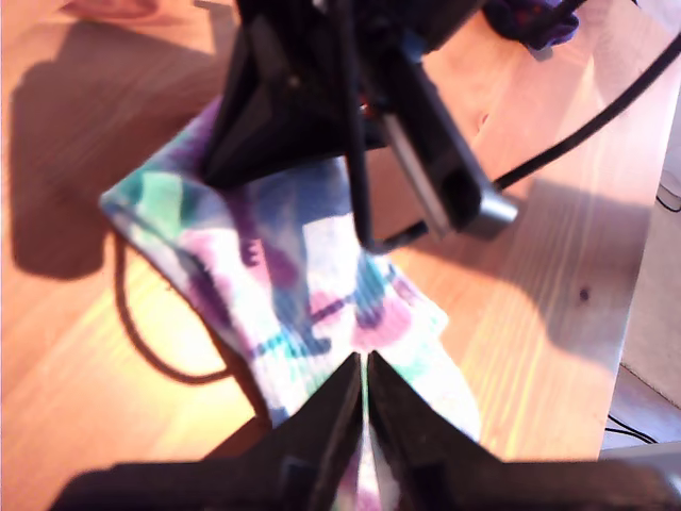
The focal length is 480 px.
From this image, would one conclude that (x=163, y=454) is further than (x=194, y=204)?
No

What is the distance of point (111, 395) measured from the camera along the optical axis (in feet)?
0.54

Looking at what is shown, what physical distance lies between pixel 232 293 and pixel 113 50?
0.12 meters

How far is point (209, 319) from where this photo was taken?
185 millimetres

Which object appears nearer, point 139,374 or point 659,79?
point 139,374

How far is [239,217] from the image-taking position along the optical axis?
20.0 cm

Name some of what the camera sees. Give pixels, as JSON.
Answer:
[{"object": "tie-dye sock", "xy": [310, 277]}]

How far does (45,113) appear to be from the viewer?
0.19 m

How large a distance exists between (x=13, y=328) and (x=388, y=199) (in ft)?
0.54

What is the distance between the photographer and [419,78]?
0.416ft

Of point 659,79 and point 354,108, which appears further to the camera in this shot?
point 659,79

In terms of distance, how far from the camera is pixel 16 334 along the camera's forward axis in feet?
0.52

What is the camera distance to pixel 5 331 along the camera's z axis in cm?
15.9

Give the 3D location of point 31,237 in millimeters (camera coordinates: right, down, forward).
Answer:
(-113, -10, 171)

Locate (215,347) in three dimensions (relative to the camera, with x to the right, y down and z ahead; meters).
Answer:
(-0.052, 0.032, 0.184)

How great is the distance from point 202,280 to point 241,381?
0.136 ft

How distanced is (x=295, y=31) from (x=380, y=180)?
0.11m

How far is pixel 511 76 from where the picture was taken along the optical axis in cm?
31.7
